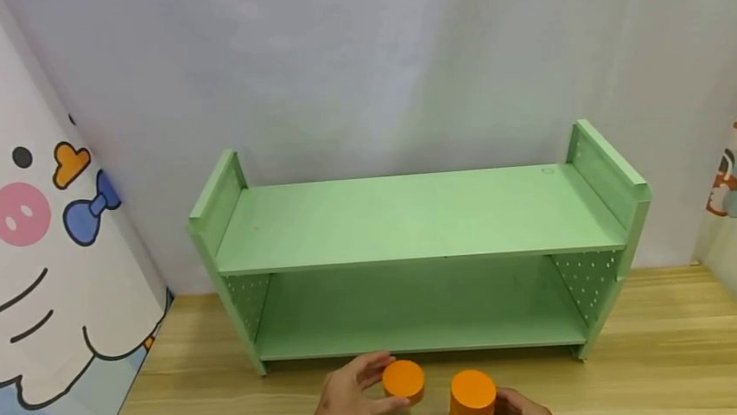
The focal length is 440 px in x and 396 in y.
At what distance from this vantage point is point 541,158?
2.309ft

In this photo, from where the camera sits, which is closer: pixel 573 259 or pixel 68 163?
pixel 68 163

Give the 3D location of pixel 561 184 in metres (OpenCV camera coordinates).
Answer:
(0.266, -0.035, 0.612)

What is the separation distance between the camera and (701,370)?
64.0 cm

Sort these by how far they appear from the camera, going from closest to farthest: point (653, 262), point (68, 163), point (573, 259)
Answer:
point (68, 163) → point (573, 259) → point (653, 262)

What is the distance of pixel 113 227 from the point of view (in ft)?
2.353

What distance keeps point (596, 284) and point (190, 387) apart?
0.632m

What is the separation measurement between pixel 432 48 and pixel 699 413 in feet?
2.122

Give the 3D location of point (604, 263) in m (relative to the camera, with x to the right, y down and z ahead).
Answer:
(0.317, 0.083, 0.598)

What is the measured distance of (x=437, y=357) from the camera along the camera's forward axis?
27.01 inches

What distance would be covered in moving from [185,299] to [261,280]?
225mm

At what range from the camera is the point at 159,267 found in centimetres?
83.1

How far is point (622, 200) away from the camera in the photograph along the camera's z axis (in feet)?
1.846

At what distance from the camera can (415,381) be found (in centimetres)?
55.3

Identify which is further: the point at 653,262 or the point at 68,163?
the point at 653,262

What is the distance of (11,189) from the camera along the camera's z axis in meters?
0.523

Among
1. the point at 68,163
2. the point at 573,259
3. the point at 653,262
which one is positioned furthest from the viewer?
the point at 653,262

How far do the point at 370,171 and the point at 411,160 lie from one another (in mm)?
68

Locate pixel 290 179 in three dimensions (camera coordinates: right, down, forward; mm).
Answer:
(-125, -50, 703)

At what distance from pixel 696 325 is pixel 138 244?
0.944 meters

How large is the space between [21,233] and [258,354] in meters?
0.354

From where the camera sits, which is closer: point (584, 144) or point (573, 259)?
point (584, 144)

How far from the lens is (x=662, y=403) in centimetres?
60.8
